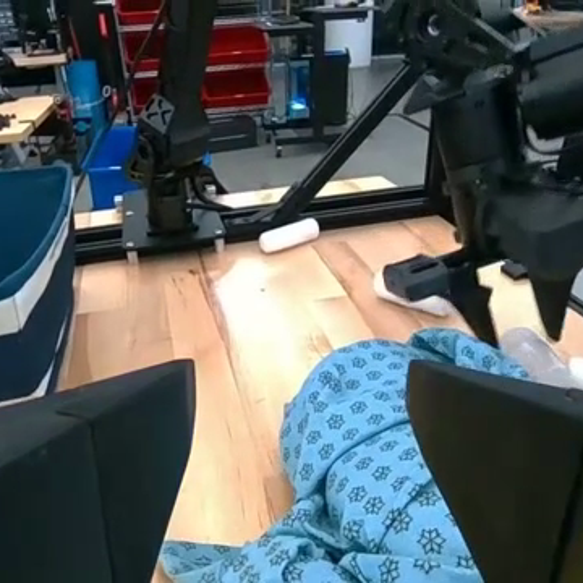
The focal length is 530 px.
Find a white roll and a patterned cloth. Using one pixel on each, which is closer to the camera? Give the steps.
White roll: at (295, 234), depth ≈ 65.6 cm
Patterned cloth: at (368, 531), depth ≈ 23.0 cm
Comparison: 23.0 < 65.6
Closer: patterned cloth
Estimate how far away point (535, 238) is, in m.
0.319
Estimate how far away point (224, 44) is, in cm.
353.1
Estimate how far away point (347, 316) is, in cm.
52.0
